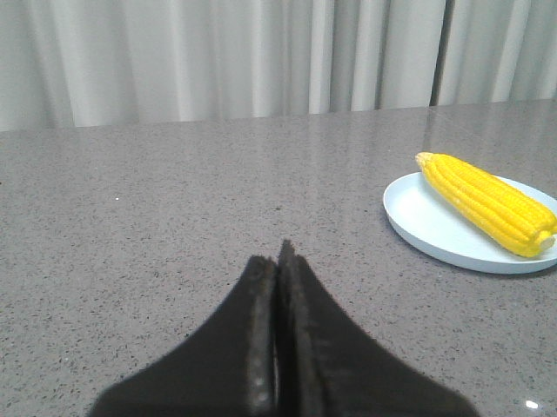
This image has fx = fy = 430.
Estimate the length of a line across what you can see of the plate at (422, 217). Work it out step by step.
True span ≈ 15.8 cm
Edge pixels: (385, 192), (534, 271)
Span in pixels = √((534 - 385)² + (271 - 192)²) = 169 px
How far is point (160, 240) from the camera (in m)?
0.425
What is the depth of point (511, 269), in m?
0.363
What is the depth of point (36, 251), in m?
0.410
